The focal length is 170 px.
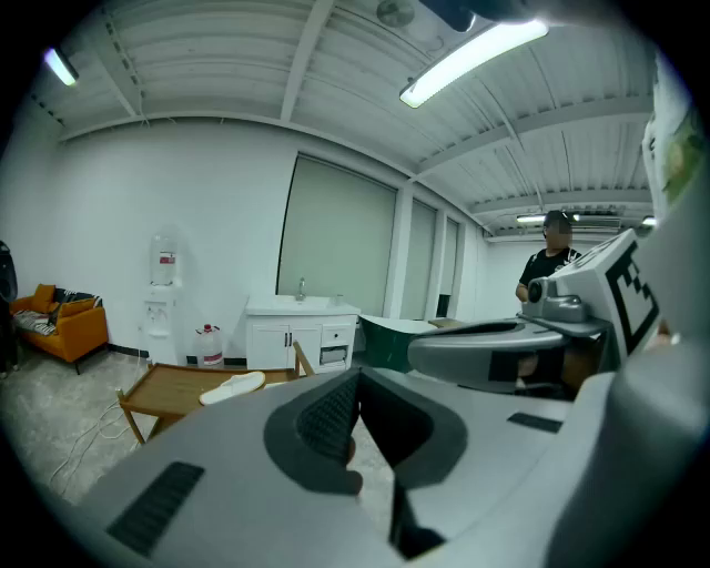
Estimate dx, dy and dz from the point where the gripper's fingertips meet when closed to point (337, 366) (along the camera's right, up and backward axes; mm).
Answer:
(-185, -778, -1486)

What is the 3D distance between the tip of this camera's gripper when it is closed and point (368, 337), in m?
1.900

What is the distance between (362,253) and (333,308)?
1043mm

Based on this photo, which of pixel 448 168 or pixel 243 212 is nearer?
pixel 243 212

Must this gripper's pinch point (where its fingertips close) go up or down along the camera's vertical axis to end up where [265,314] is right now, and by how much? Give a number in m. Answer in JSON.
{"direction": "down", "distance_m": 0.172}

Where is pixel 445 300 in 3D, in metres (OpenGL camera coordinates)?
(1.934, -0.321, -3.319)

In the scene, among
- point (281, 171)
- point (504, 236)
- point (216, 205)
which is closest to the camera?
point (216, 205)

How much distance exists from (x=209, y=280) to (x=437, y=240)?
135.14 inches

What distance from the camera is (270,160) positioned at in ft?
4.861

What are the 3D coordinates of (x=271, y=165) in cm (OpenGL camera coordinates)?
(-92.6, 132.1, -149.9)

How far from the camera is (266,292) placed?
1.651 m

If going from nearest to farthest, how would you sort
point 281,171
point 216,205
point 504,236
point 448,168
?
1. point 216,205
2. point 281,171
3. point 448,168
4. point 504,236

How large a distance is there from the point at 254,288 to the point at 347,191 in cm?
167.5

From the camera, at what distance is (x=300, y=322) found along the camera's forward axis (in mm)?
1350

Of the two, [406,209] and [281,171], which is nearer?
[281,171]

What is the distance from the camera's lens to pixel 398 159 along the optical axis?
6.385 ft

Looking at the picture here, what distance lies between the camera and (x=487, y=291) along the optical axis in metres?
3.727

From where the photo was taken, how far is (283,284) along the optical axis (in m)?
1.823

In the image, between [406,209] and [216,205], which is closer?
[216,205]

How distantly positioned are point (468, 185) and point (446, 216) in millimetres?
692

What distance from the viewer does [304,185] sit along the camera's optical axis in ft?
5.896

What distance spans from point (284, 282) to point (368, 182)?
1813 millimetres

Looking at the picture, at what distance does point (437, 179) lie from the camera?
2.325 meters

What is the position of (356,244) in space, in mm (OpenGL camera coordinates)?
(20, 548, -2210)

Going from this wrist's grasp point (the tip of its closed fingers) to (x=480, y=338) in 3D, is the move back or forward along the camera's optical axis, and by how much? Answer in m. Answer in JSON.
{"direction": "back", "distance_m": 0.019}

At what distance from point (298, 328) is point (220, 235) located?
48.30 inches

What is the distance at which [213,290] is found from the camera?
1.380m
